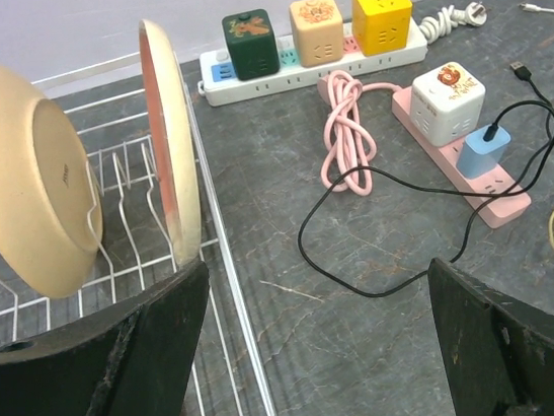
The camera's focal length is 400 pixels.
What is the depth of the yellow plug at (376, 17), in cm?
50.3
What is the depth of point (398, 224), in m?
0.421
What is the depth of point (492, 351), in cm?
9.3
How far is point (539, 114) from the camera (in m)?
0.488
